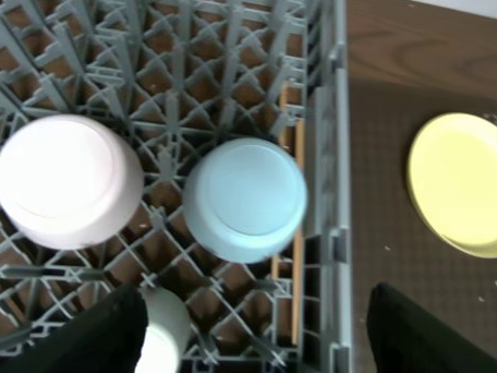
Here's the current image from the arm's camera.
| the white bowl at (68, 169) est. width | 0.111 m |
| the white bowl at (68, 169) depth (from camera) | 0.280 m |
